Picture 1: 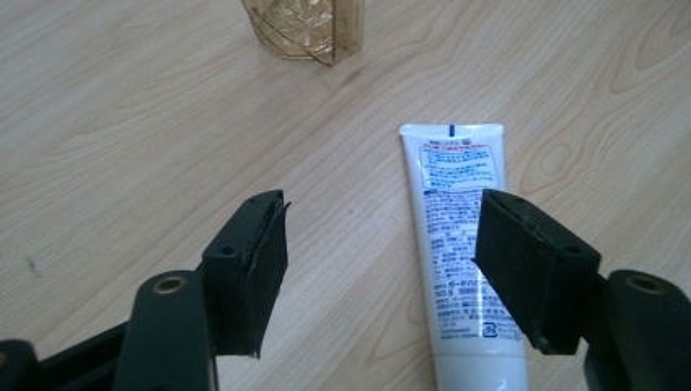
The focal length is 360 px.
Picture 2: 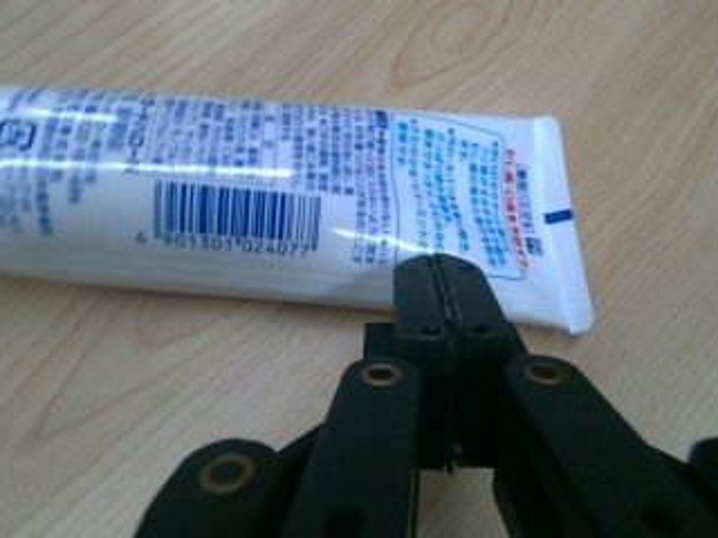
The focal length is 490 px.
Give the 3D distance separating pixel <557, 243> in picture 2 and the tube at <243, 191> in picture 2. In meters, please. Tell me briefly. Straight line: 0.077 metres.
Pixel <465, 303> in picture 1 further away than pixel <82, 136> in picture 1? No.
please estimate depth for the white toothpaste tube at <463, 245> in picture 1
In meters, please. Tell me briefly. Maybe 0.167 metres.
